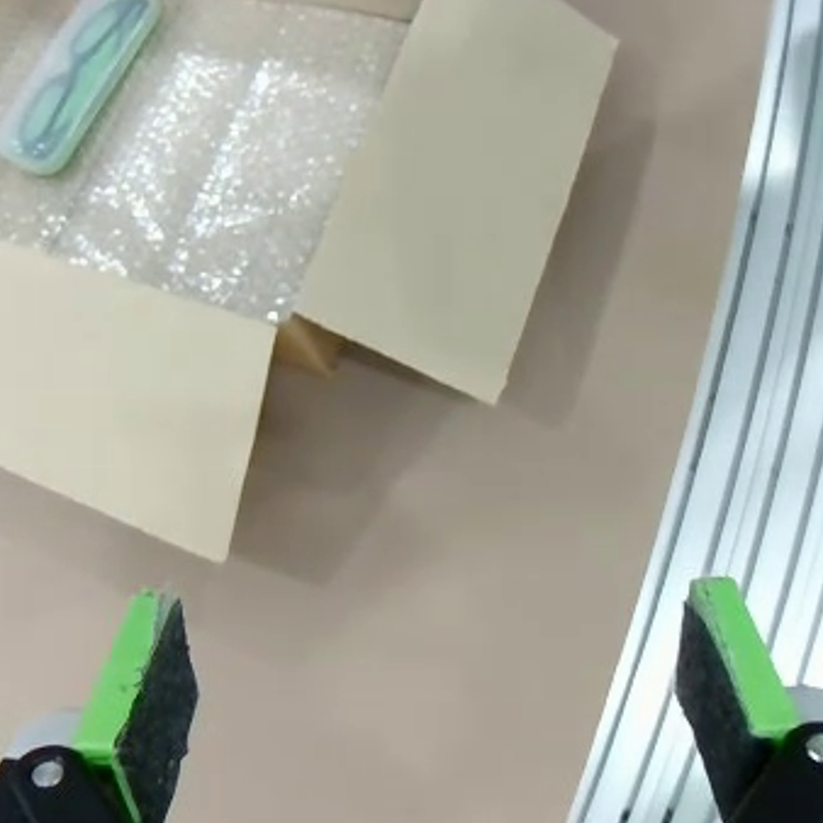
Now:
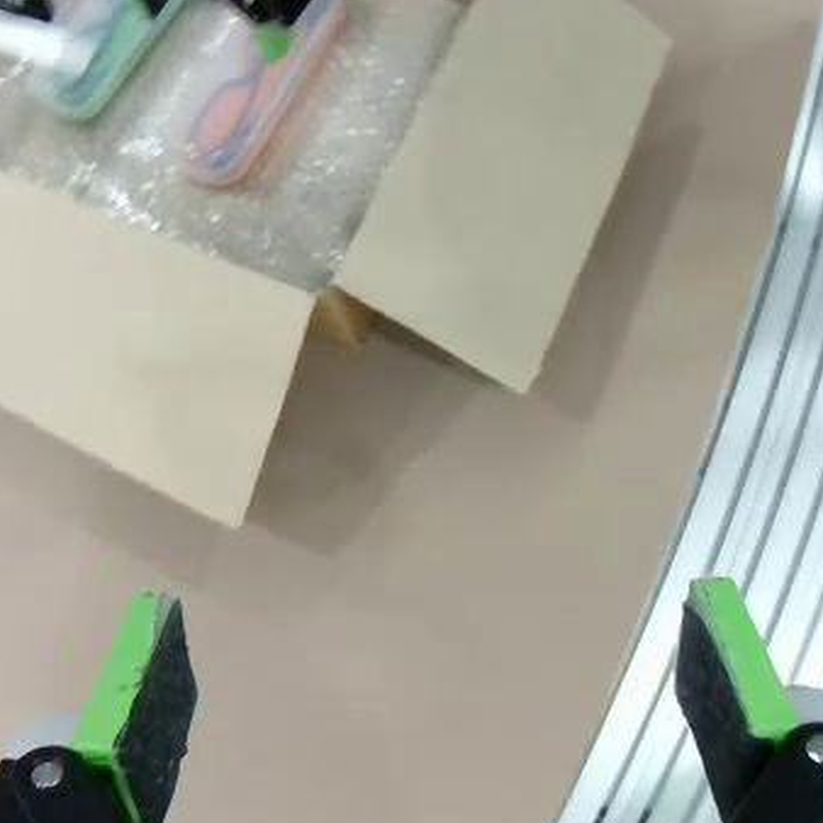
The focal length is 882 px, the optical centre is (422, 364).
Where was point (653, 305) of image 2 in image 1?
[622, 305]
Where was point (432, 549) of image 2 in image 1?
[421, 566]
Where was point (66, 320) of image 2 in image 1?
[44, 370]
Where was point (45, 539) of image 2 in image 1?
[44, 587]
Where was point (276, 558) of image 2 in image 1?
[269, 588]
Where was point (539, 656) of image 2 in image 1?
[536, 664]
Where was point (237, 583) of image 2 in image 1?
[233, 615]
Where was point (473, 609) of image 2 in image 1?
[467, 623]
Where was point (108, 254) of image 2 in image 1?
[77, 303]
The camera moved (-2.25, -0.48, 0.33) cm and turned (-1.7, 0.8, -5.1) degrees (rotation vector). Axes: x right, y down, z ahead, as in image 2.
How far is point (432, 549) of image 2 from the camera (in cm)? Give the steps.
In image 1: (421, 566)
Lens distortion: small
With the camera's turn undone = (421, 566) rotated by (1.7, -0.8, 5.1) degrees = (392, 537)
Shift in x = 392 - 432 = -40 px
Pixels from centre = 392 - 422 = -30 px
Depth = (focal length * move right - pixels from centre * move ahead) / shift = (882 * (-2.25) - (-30) * 0.33) / (-40) = (-1984.5 - (-9.9)) / (-40) = -1974.6 / (-40) = 49.4 cm
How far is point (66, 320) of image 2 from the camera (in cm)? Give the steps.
In image 1: (44, 370)
Lens distortion: too large to triangulate
Estimated depth ≈ 45.5 cm
